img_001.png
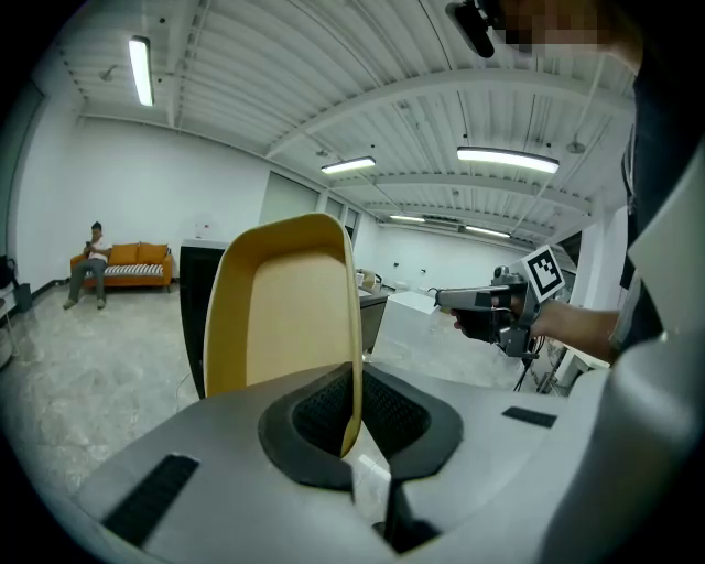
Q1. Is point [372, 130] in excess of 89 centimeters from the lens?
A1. Yes

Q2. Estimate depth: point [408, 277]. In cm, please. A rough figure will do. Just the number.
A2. 552

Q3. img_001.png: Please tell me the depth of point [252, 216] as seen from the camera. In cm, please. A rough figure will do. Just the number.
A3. 316

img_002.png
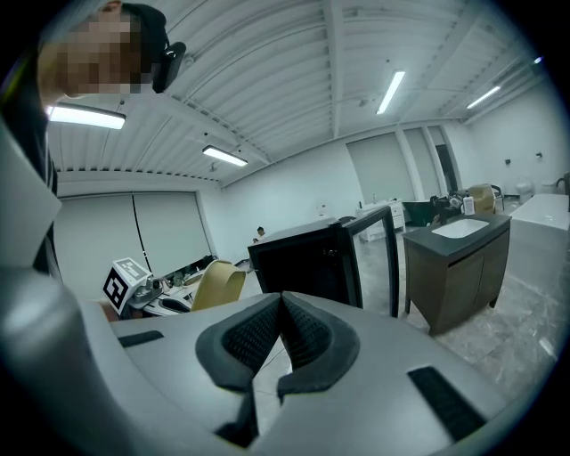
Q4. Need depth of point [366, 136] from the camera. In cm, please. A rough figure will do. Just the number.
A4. 301

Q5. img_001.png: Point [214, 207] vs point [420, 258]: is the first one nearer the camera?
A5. Yes

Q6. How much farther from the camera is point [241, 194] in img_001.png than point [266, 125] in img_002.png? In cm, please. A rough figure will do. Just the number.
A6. 51

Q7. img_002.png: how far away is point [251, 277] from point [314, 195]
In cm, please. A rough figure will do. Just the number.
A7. 268

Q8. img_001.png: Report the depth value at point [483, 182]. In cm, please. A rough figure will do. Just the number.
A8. 213

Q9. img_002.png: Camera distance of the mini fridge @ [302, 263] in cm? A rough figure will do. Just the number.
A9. 58

